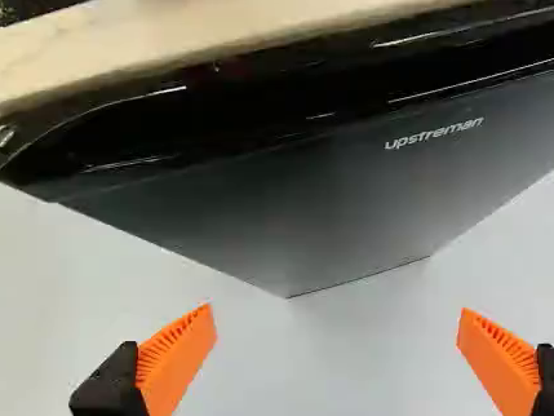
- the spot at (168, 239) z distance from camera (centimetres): 28.9
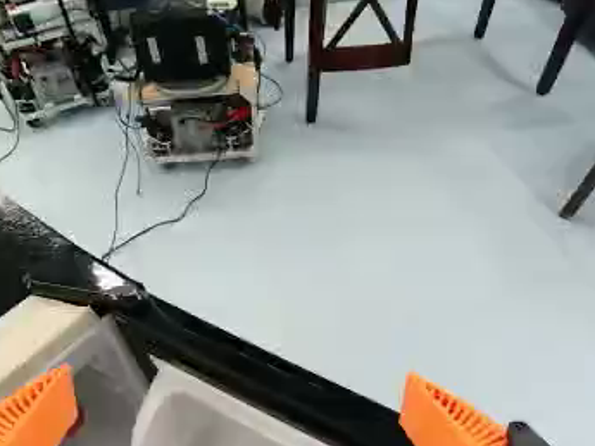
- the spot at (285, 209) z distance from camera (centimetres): 161.8
